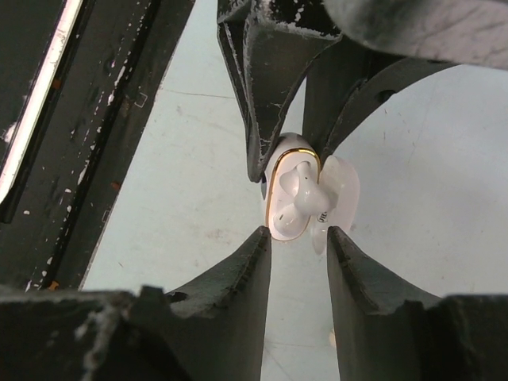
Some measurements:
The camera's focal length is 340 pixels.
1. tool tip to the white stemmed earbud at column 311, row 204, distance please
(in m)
0.014 m
